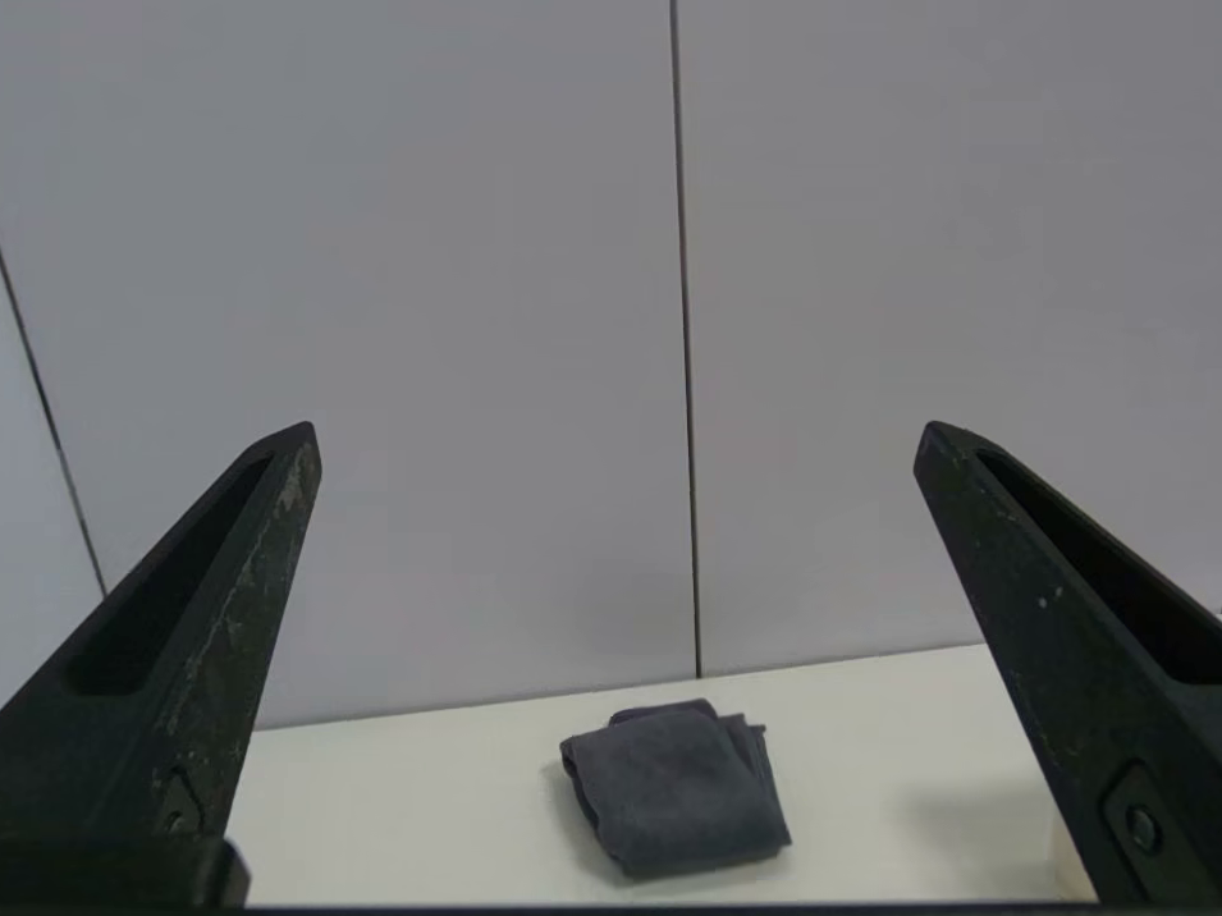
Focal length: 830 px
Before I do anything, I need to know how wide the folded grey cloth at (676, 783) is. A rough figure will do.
About 12 centimetres, judging by the image.

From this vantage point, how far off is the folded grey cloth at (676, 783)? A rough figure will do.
It's roughly 46 centimetres from the lens.

